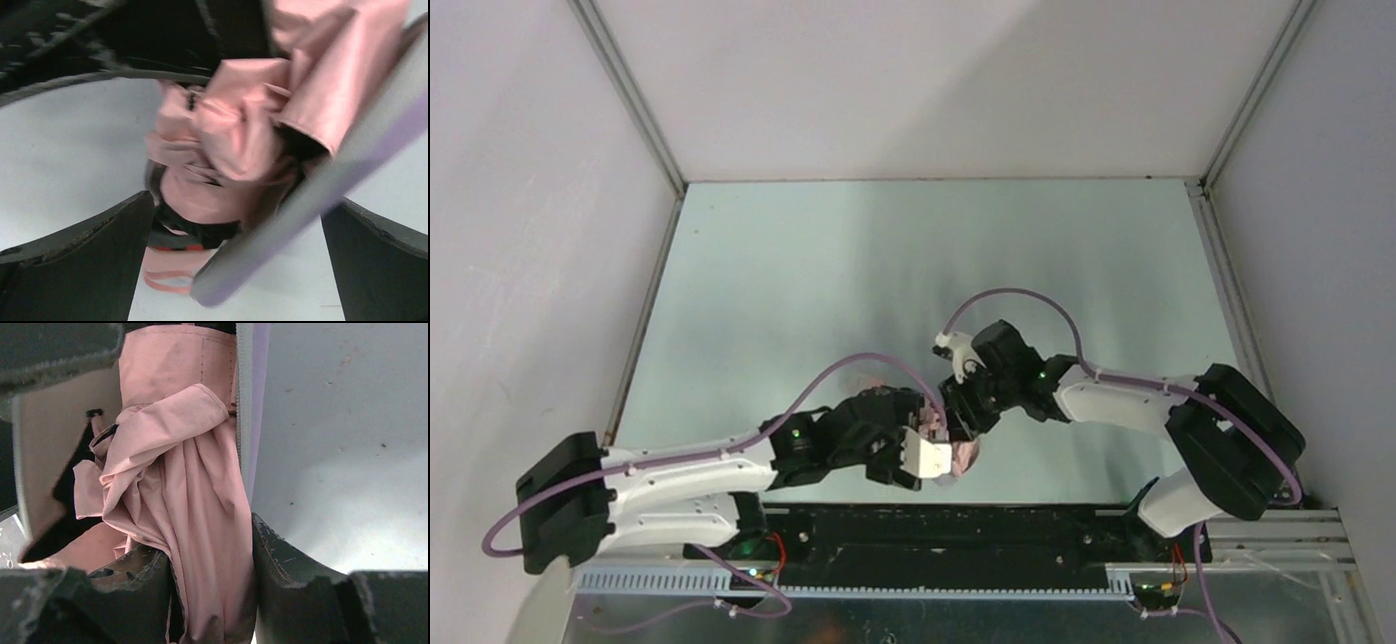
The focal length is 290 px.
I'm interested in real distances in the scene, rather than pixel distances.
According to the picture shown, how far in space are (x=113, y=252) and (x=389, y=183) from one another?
0.151 meters

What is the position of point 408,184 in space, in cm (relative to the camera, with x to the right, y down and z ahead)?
(11.1, 1.4, 15.4)

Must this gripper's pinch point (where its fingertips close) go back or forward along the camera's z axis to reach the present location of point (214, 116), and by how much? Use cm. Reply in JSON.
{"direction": "back", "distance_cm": 3.3}

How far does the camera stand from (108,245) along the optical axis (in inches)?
4.00

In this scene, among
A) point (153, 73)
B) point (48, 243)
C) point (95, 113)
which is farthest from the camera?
point (95, 113)

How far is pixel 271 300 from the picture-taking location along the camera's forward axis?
0.732ft

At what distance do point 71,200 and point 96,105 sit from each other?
0.138 m

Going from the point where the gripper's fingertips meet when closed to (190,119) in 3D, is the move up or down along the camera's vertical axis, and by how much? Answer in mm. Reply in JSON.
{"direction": "up", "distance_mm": 36}

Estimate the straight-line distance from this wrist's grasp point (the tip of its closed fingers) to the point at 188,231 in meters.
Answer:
0.041

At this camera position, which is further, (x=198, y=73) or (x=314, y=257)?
(x=314, y=257)

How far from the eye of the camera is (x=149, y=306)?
31.8 centimetres

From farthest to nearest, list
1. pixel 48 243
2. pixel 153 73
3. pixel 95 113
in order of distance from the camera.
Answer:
pixel 95 113 → pixel 153 73 → pixel 48 243

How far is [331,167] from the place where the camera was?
98 millimetres

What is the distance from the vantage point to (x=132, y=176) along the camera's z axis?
0.972ft

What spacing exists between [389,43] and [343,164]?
4.7cm

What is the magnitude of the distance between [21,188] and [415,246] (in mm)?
519

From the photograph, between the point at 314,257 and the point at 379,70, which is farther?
the point at 314,257

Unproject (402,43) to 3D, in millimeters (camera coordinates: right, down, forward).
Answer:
(68, -42, 97)

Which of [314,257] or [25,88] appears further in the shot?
[314,257]

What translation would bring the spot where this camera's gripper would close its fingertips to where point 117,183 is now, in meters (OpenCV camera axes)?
(-0.112, 0.005, 0.164)

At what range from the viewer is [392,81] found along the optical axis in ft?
0.298

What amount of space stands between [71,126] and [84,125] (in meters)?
0.025

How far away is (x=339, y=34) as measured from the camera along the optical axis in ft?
0.316

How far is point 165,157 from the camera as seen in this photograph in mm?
135

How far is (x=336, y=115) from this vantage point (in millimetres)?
94

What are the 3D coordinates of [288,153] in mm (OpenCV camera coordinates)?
(35, -3, 131)

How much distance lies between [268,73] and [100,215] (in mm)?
85
